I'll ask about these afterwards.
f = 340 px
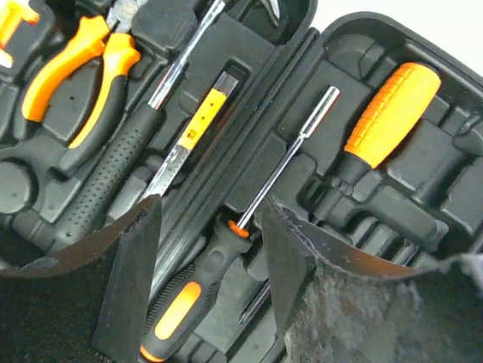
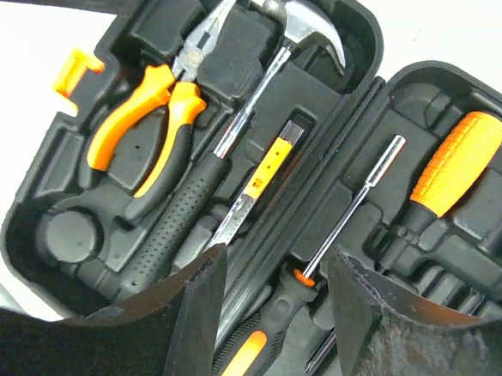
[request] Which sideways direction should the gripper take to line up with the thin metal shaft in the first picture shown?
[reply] Right.
